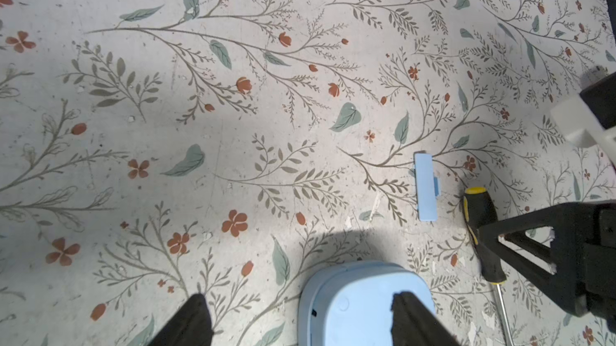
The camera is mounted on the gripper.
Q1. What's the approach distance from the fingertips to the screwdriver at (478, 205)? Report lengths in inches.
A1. Roughly 6 in.

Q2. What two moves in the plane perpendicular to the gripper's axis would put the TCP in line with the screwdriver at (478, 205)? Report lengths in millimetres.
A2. Move the gripper 165 mm to the right and 68 mm down.

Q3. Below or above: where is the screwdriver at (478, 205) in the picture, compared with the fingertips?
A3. The screwdriver at (478, 205) appears above the fingertips in the picture.

